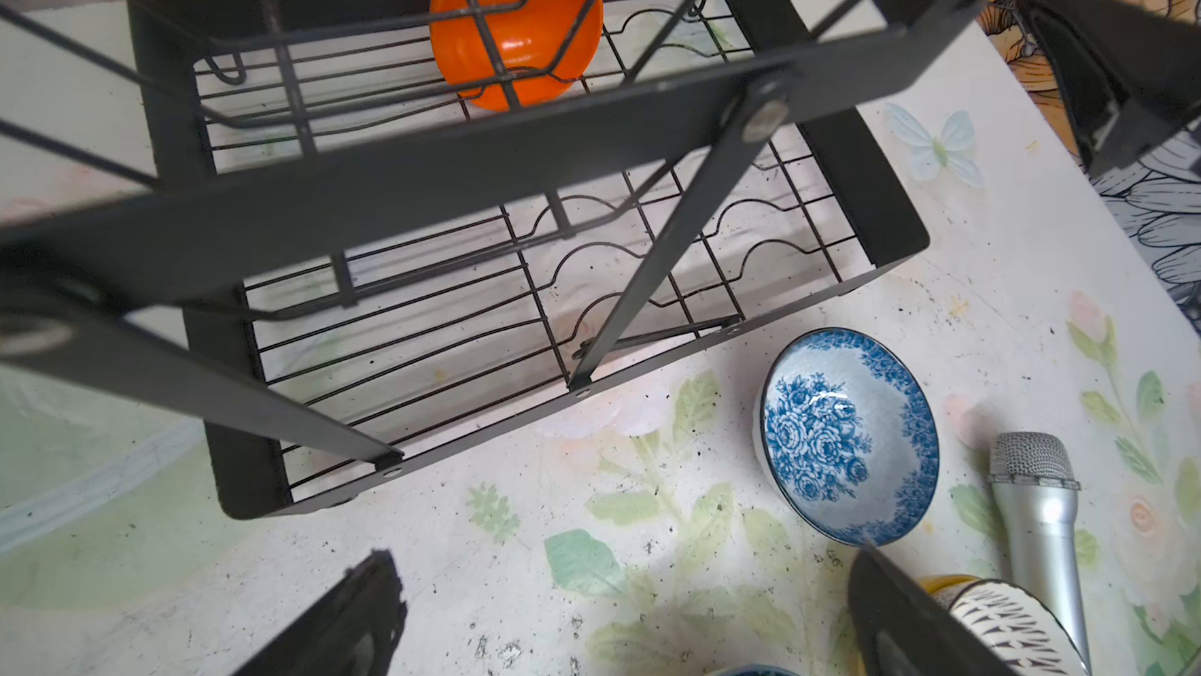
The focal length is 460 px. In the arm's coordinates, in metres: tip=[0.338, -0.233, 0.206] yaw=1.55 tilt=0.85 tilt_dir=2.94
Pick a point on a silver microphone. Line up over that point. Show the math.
Silver microphone: pixel (1039, 525)
Spot straight below the gripper: (557, 532)
Error right in the picture ≈ 0.318 m
Error up in the picture ≈ 0.000 m
Picture right, in the arm's axes = (cos(yaw), sin(yaw)) = (cos(1.55), sin(1.55)) = (0.021, 1.000)
Picture up, in the arm's axes = (-sin(yaw), cos(yaw)) = (-1.000, 0.021)
Move = error right * picture right + error up * picture up = 0.318 * (0.021, 1.000) + 0.000 * (-1.000, 0.021) = (0.007, 0.318) m
New position = tip + move = (0.338, -0.233) + (0.007, 0.318) = (0.345, 0.085) m
Distance to move = sqrt(0.007^2 + 0.318^2) = 0.318 m
Lined up already (within 0.02 m)? 0.318 >= 0.02, so no
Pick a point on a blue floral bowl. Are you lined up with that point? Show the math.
Blue floral bowl: pixel (849, 436)
Spot straight below the gripper: (557, 532)
Error right in the picture ≈ 0.198 m
Error up in the picture ≈ 0.054 m
Picture right, in the arm's axes = (cos(yaw), sin(yaw)) = (cos(1.55), sin(1.55)) = (0.021, 1.000)
Picture up, in the arm's axes = (-sin(yaw), cos(yaw)) = (-1.000, 0.021)
Move = error right * picture right + error up * picture up = 0.198 * (0.021, 1.000) + 0.054 * (-1.000, 0.021) = (-0.050, 0.199) m
New position = tip + move = (0.338, -0.233) + (-0.050, 0.199) = (0.288, -0.034) m
Distance to move = sqrt((-0.050)^2 + 0.199^2) = 0.205 m
Lined up (within 0.02 m)? 0.205 >= 0.02, so no
